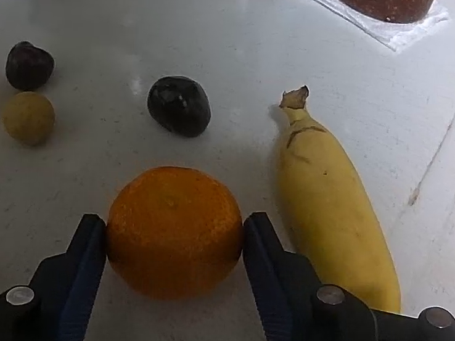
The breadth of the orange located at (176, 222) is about 42 millimeters.
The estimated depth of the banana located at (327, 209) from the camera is 122 millimeters.
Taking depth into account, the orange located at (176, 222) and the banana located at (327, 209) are 54 millimeters apart.
